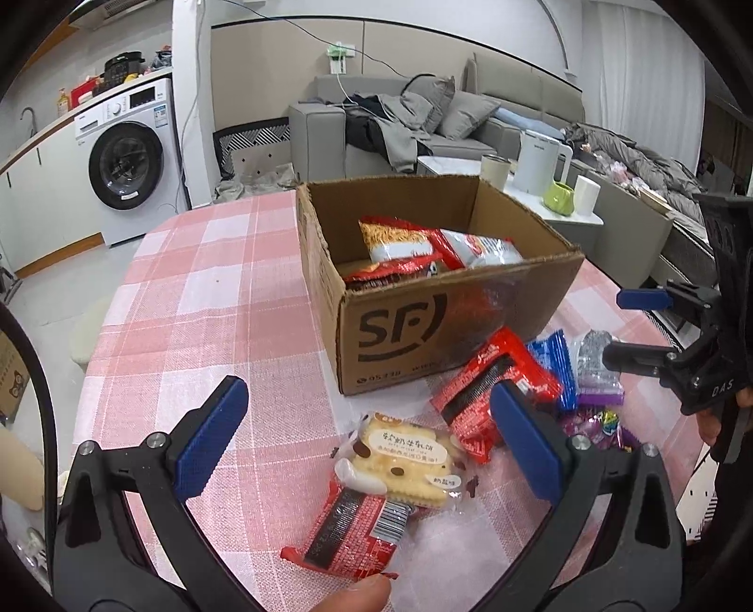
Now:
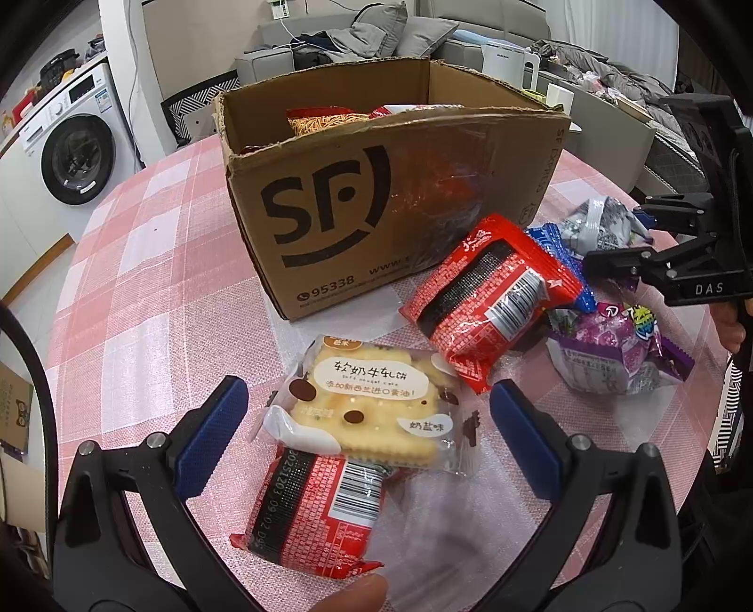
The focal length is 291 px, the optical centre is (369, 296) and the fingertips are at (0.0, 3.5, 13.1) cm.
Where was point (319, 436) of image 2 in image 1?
[373, 482]
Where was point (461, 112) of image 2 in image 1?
[501, 268]
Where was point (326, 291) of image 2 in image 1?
[379, 378]
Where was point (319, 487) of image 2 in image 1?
[365, 516]
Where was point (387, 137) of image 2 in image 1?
[450, 288]
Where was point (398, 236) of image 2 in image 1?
[438, 347]
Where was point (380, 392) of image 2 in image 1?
[414, 457]
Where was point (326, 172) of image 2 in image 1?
[406, 308]
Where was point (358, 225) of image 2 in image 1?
[415, 340]
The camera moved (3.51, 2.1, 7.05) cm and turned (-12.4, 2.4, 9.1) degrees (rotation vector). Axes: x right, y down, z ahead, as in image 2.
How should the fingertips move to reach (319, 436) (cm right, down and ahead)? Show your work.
Match in image 1: (373, 482)
Lens distortion: too large to triangulate
Depth ≈ 12.2 cm
Right of the camera ≈ -2.3 cm
Down from the camera ≈ 6.5 cm
Offset = (right, down, depth) − fingertips = (-2.3, 6.5, 12.2) − (0.0, 3.5, 13.1) = (-2.3, 3.0, -0.9) cm
Is that point where the fingertips would close? no
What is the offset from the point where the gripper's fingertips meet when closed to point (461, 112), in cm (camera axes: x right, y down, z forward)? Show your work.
Match in image 1: (501, 268)
Lens distortion: too large to triangulate
Depth ≈ 13.4 cm
Right of the camera ≈ 5.2 cm
Down from the camera ≈ -10.4 cm
Offset = (right, down, depth) − fingertips = (5.2, -10.4, 13.4) − (0.0, 3.5, 13.1) = (5.2, -13.9, 0.3) cm
Is that point where the fingertips would close? no
